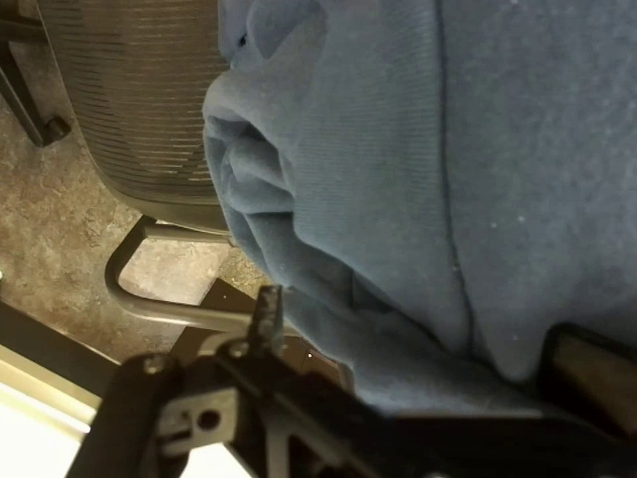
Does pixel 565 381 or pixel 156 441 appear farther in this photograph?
pixel 565 381

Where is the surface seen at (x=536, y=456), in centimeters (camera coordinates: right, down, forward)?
(3.8, 3.8, 8.6)

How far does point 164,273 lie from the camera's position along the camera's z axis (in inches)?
60.99

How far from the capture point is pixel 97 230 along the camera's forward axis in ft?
4.869

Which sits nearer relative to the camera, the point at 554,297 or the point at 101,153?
the point at 554,297

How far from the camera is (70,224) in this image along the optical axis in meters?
1.495

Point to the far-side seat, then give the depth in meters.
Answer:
(133, 99), 0.742 meters

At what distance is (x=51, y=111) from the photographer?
1270 millimetres

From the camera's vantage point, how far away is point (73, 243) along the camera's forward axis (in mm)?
1538

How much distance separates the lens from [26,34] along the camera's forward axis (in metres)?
1.064

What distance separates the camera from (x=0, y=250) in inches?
64.20

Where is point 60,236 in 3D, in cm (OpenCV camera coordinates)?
(-81.8, -1.0, 153.3)

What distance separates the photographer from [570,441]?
0.089 metres

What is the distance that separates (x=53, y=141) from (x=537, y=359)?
55.42 inches

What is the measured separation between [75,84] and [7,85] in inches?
21.46

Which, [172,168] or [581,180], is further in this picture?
[172,168]

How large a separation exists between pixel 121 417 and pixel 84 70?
30.99 inches

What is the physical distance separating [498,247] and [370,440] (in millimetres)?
67
